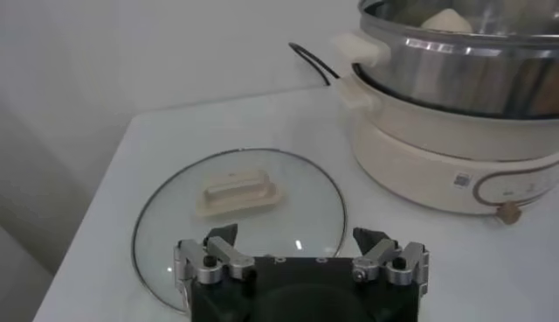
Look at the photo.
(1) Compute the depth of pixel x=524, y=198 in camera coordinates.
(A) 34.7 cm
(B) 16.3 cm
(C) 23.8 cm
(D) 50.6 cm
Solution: A
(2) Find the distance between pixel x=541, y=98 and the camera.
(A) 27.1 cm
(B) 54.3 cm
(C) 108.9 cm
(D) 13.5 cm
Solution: A
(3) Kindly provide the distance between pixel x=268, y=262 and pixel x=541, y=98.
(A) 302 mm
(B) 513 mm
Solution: A
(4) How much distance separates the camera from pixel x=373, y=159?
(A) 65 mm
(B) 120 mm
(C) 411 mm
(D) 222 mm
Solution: C
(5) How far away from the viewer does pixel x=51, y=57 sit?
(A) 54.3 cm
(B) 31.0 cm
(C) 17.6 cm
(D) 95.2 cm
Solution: A
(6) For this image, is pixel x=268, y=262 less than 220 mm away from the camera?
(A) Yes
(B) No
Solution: A
